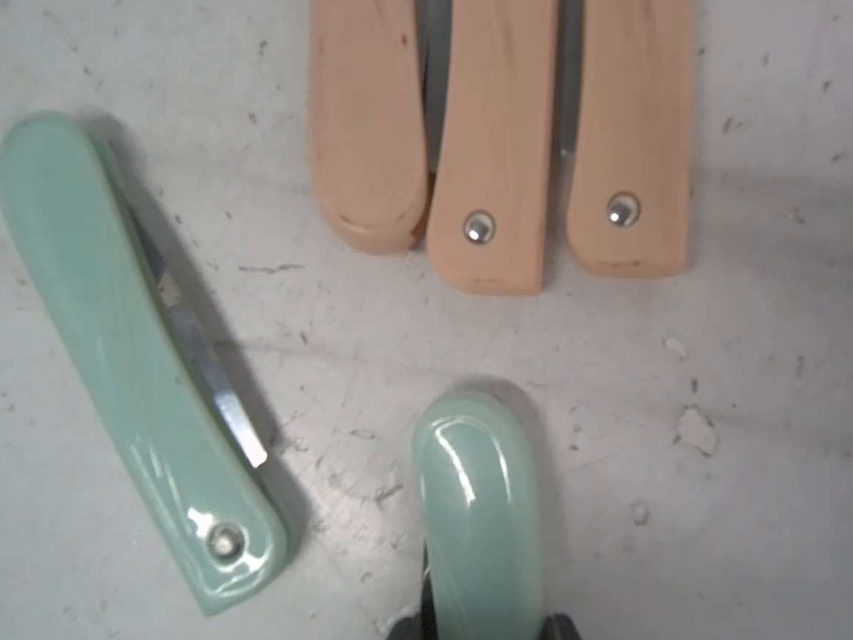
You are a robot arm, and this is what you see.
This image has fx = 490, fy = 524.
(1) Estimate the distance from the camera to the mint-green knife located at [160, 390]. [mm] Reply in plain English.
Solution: In this image, the depth of the mint-green knife located at [160, 390] is roughly 93 millimeters.
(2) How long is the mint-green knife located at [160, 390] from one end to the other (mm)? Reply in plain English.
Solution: The longest side of the mint-green knife located at [160, 390] is approximately 94 millimeters.
